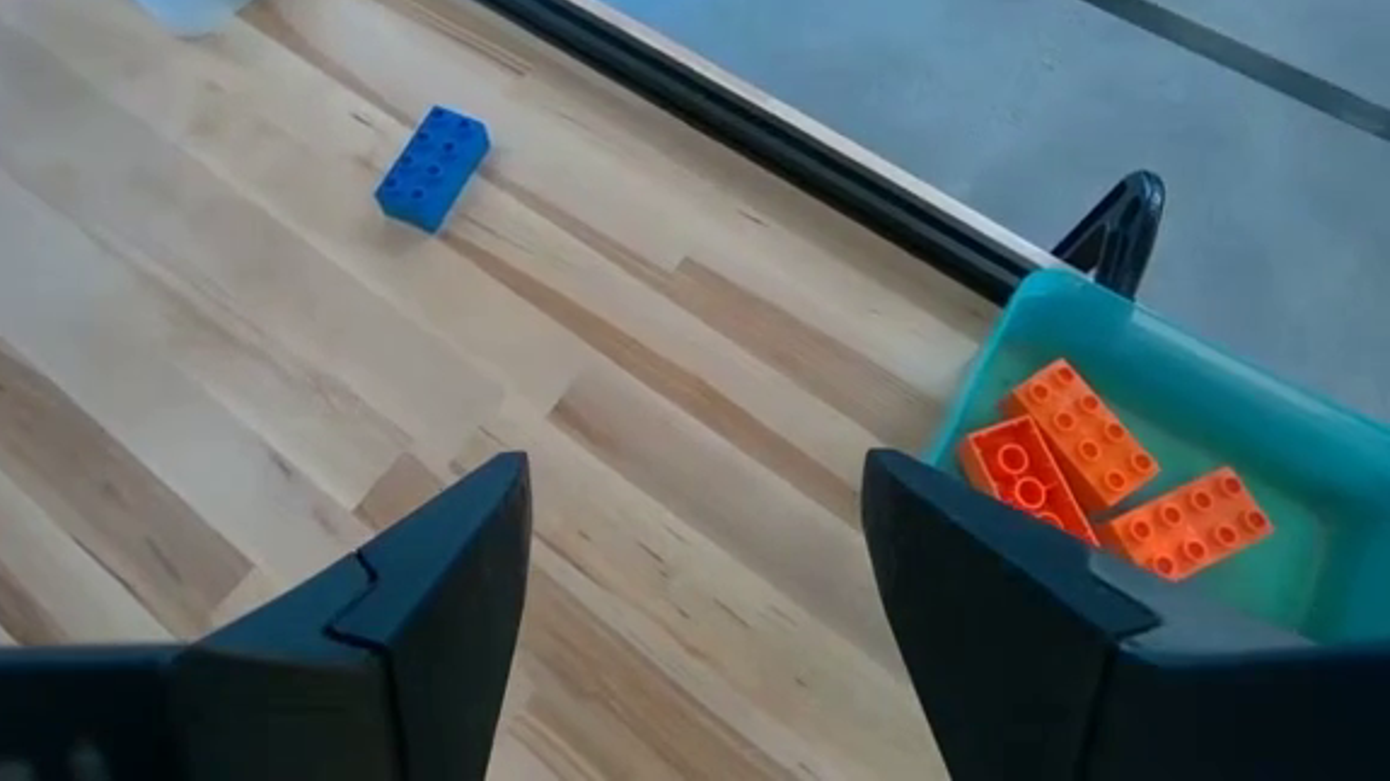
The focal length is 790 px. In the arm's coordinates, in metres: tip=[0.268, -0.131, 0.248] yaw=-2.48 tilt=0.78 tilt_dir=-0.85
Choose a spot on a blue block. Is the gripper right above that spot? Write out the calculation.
Blue block: at (448, 148)
Where the gripper would land: (690, 627)
Error right in the picture ≈ -0.126 m
Error up in the picture ≈ 0.242 m
Picture right, in the arm's axes = (cos(yaw), sin(yaw)) = (cos(-2.48), sin(-2.48)) = (-0.789, -0.614)
Picture up, in the arm's axes = (-sin(yaw), cos(yaw)) = (0.614, -0.789)
Move = error right × picture right + error up × picture up = -0.126 × (-0.789, -0.614) + 0.242 × (0.614, -0.789) = (0.248, -0.114) m
Goal = tip + move = (0.268, -0.131) + (0.248, -0.114) = (0.516, -0.245) m
Length of the move = √(0.248² + (-0.114)²) = 0.273 m
Lined up (within 0.02 m)? 0.273 ≥ 0.02, so no
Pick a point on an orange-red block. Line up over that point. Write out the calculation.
Orange-red block: at (1205, 523)
Where the gripper would land: (690, 627)
Error right in the picture ≈ 0.225 m
Error up in the picture ≈ 0.042 m
Picture right, in the arm's axes = (cos(yaw), sin(yaw)) = (cos(-2.48), sin(-2.48)) = (-0.789, -0.614)
Picture up, in the arm's axes = (-sin(yaw), cos(yaw)) = (0.614, -0.789)
Move = error right × picture right + error up × picture up = 0.225 × (-0.789, -0.614) + 0.042 × (0.614, -0.789) = (-0.152, -0.171) m
Goal = tip + move = (0.268, -0.131) + (-0.152, -0.171) = (0.116, -0.302) m
Length of the move = √((-0.152)² + (-0.171)²) = 0.229 m
Lined up before moving (within 0.02 m)? 0.229 ≥ 0.02, so no
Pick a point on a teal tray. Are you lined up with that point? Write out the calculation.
Teal tray: at (1209, 409)
Where the gripper would land: (690, 627)
Error right in the picture ≈ 0.236 m
Error up in the picture ≈ 0.091 m
Picture right, in the arm's axes = (cos(yaw), sin(yaw)) = (cos(-2.48), sin(-2.48)) = (-0.789, -0.614)
Picture up, in the arm's axes = (-sin(yaw), cos(yaw)) = (0.614, -0.789)
Move = error right × picture right + error up × picture up = 0.236 × (-0.789, -0.614) + 0.091 × (0.614, -0.789) = (-0.130, -0.217) m
Goal = tip + move = (0.268, -0.131) + (-0.130, -0.217) = (0.138, -0.348) m
Length of the move = √((-0.130)² + (-0.217)²) = 0.253 m
Lined up (within 0.02 m)? 0.253 ≥ 0.02, so no
